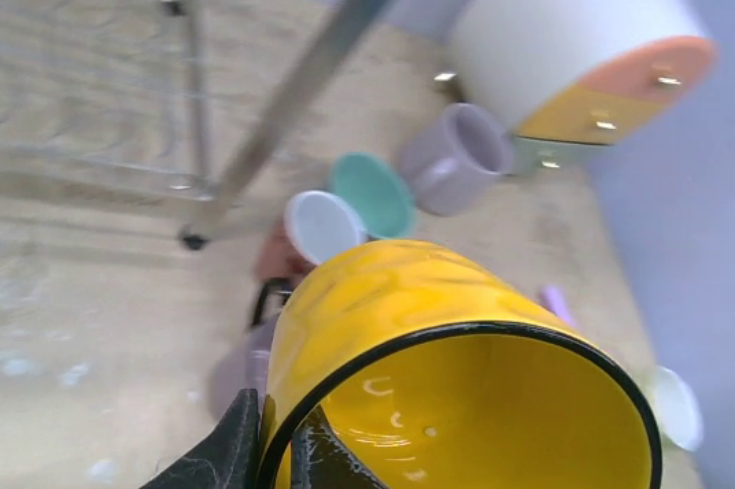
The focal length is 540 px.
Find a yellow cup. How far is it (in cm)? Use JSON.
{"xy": [477, 407], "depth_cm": 17.1}
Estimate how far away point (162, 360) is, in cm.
41.1
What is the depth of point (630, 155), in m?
0.836
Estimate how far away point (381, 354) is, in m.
0.103
